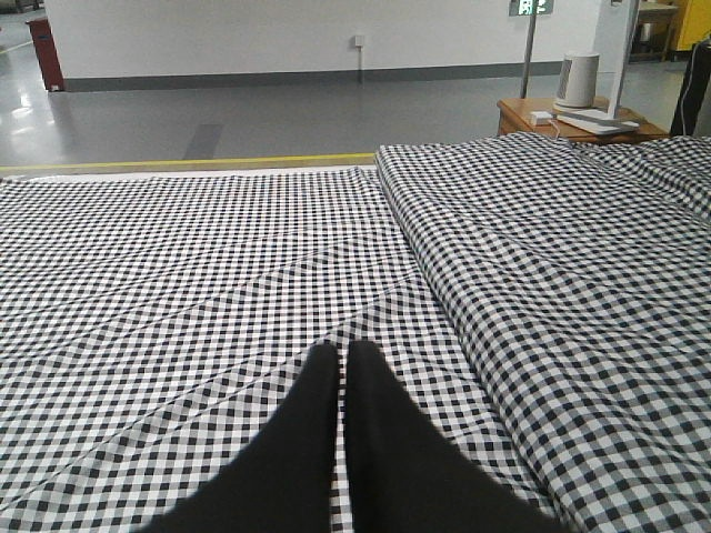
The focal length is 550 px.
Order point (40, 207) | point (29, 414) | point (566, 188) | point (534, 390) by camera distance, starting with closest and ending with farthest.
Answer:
point (534, 390)
point (29, 414)
point (566, 188)
point (40, 207)

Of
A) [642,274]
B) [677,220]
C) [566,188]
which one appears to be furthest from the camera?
[566,188]

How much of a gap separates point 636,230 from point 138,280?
869 mm

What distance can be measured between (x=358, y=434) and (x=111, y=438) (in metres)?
0.664

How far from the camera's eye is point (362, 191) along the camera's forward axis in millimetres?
1328

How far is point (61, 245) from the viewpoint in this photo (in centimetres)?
113.2

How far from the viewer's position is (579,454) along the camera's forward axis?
0.546 m

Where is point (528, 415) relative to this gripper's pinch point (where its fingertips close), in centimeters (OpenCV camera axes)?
(20.5, 16.2, 49.4)

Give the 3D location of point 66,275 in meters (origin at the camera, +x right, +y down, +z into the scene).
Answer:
(-0.515, 0.060, 1.024)

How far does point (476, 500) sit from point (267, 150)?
10.529 feet

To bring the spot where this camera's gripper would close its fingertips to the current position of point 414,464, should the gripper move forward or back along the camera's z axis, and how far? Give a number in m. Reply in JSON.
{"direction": "back", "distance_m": 0.048}

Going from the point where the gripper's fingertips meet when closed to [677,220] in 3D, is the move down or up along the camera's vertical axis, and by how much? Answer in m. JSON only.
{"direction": "up", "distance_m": 0.070}

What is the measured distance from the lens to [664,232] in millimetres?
913

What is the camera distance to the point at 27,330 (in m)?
0.876

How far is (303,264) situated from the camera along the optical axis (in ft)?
3.364

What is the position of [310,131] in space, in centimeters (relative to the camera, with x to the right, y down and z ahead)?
(-21.1, -70.9, 347.1)

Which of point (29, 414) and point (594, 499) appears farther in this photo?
point (29, 414)

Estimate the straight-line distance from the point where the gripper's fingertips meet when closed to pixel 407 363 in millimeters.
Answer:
681

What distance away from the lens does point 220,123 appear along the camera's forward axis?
366.7 cm

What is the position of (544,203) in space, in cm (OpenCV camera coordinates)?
(38.2, -7.6, 104.8)

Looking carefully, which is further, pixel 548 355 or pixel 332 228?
pixel 332 228

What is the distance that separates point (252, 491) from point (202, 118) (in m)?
3.947

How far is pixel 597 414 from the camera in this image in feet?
1.879

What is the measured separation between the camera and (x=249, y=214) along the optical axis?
1230 millimetres

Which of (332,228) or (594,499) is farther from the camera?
(332,228)

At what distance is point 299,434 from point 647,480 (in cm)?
54.4

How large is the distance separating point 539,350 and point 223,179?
0.988 meters
